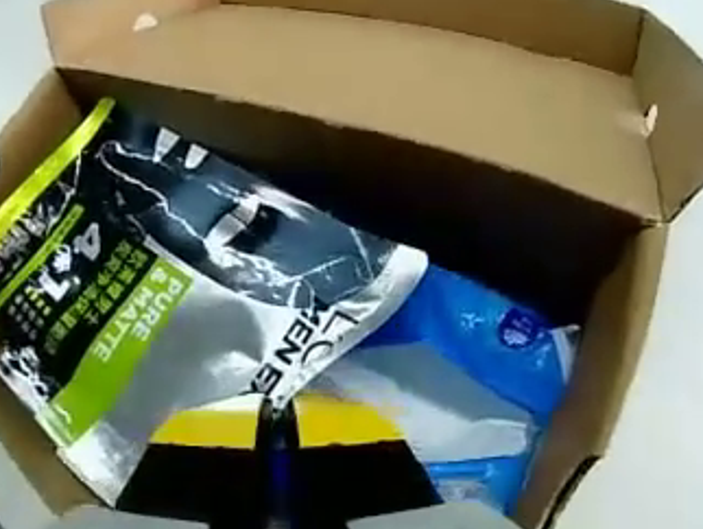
(1) Farther one, the open cardboard shoe box at (404, 81) or the blue pack at (492, 333)?
Solution: The open cardboard shoe box lies farther out.
(2) As seen in the photo, which lies farther from the camera: the surface at (546, 147) or the surface at (60, 86)?
Solution: The surface at (60, 86) is more distant.
(3) what's the real distance the blue pack at (492, 333) to the open cardboard shoe box at (404, 81)
Solution: About 10.0 cm, straight-line.
(4) Camera distance of the surface at (570, 116)?
Solution: 15.4 cm from the camera.
(5) Estimate how far from the lens the surface at (570, 62) is.
Solution: Around 21.4 cm.
